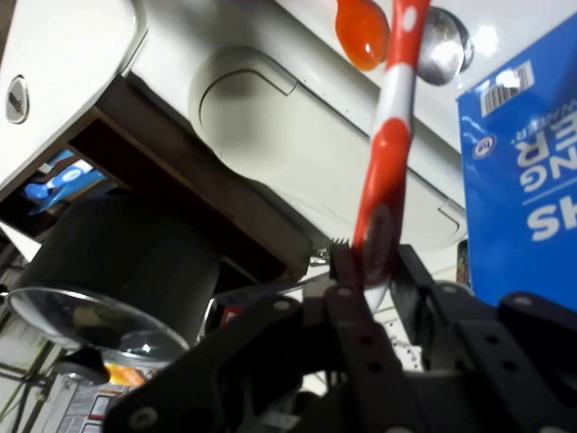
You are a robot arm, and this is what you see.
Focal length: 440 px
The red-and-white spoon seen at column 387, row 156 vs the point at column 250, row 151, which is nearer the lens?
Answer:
the red-and-white spoon seen at column 387, row 156
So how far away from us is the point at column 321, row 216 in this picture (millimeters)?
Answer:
523 mm
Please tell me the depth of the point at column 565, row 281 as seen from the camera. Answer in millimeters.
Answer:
210 mm
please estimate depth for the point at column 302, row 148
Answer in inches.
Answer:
16.9 in
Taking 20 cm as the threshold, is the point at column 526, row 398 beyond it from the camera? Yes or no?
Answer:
no
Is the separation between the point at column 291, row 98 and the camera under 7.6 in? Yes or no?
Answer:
no
